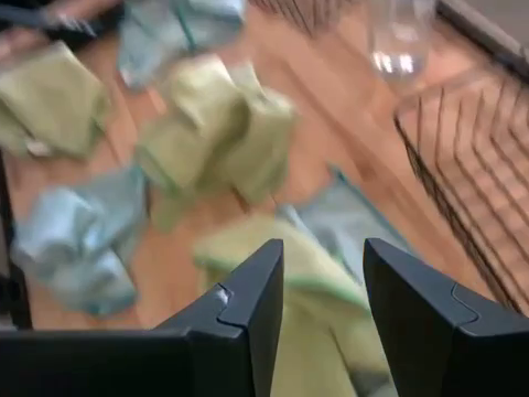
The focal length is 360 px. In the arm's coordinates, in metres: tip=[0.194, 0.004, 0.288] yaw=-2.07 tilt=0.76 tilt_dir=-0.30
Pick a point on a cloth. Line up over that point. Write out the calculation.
Cloth: pixel (74, 244)
Going straight down, the gripper lands at: (360, 311)
Error right in the image ≈ -0.346 m
Error up in the image ≈ 0.085 m
Image right, in the arm's axes = (cos(yaw), sin(yaw)) = (cos(-2.07), sin(-2.07)) = (-0.479, -0.878)
Image up, in the arm's axes = (-sin(yaw), cos(yaw)) = (0.878, -0.479)
Move = error right × image right + error up × image up = -0.346 × (-0.479, -0.878) + 0.085 × (0.878, -0.479) = (0.240, 0.263) m
Target = tip + move = (0.194, 0.004) + (0.240, 0.263) = (0.434, 0.267) m
Distance to move = √(0.240² + 0.263²) = 0.356 m
Lined up before moving (within 0.02 m)? 0.356 ≥ 0.02, so no
